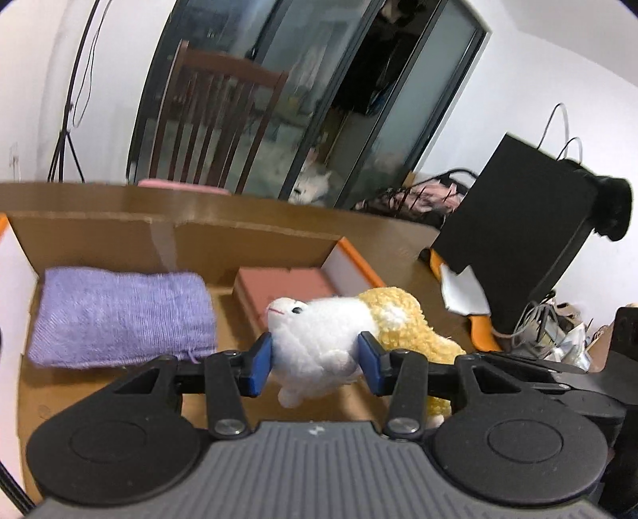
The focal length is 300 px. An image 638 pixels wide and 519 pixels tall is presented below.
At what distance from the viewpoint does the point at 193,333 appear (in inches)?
7.44

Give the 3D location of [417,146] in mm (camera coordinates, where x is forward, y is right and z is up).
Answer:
(2414, 895, 1084)

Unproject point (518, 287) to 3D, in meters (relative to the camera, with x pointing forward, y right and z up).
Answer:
(0.440, 0.356, -0.036)

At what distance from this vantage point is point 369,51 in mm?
2105

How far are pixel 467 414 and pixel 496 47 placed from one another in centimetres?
323.9

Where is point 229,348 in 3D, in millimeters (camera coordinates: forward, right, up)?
(224, -70, -65)

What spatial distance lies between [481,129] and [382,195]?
117.4 centimetres

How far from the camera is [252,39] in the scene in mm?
1324

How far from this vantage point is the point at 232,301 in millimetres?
266

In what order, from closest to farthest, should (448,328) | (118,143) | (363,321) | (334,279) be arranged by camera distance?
(363,321) < (334,279) < (448,328) < (118,143)

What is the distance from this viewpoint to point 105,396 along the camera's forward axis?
0.062 m

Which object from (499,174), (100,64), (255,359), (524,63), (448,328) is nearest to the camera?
(255,359)

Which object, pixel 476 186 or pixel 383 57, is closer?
pixel 476 186

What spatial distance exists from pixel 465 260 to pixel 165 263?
0.534 m

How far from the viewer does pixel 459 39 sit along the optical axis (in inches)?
69.84

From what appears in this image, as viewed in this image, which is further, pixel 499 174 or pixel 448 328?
pixel 499 174

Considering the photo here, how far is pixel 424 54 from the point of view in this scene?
1.791m

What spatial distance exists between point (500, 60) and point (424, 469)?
3.222 meters

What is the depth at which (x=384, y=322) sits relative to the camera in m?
0.160

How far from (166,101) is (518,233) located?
102.4cm

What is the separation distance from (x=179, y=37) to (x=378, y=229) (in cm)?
153.3

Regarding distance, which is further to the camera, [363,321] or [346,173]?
[346,173]

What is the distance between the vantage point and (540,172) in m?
0.413
